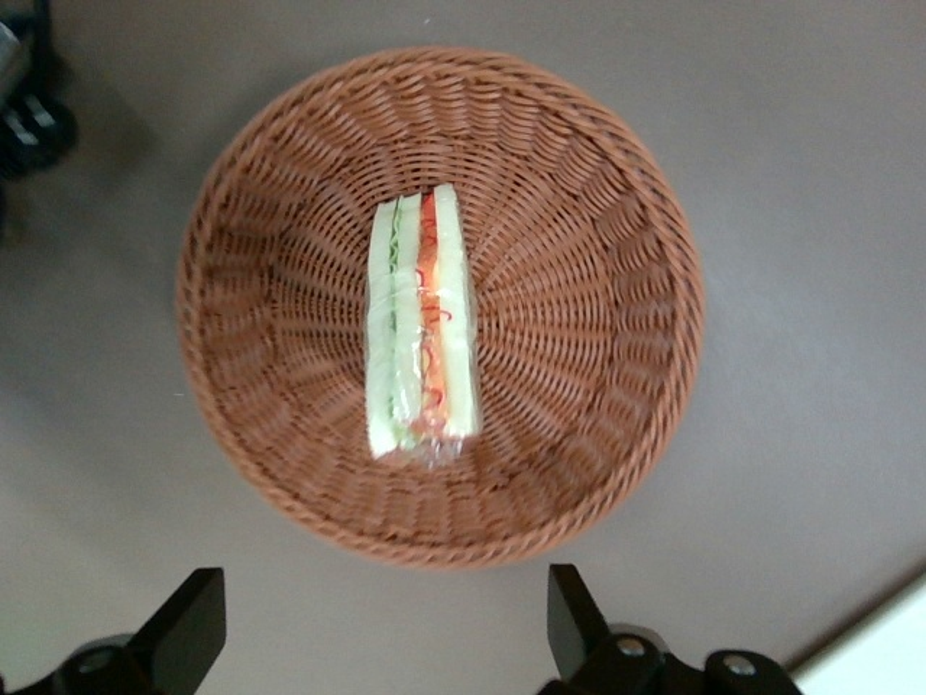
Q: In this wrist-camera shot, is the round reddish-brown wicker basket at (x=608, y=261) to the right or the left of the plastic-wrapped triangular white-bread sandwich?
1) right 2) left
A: 1)
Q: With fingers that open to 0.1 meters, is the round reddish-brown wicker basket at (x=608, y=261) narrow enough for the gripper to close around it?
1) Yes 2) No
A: 2)
